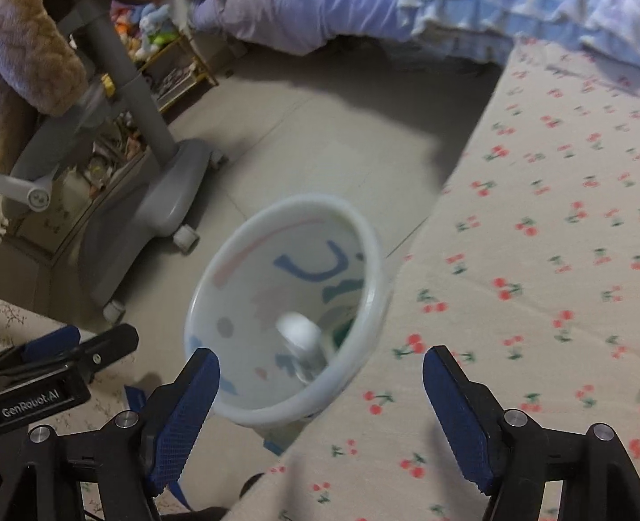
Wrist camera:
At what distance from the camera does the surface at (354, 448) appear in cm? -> Approximately 16.9cm.
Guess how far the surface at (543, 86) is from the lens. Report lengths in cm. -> About 23.1cm.
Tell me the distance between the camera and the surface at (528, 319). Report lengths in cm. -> Its depth is about 16.0cm.
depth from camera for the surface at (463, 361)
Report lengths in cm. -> About 16.8cm.
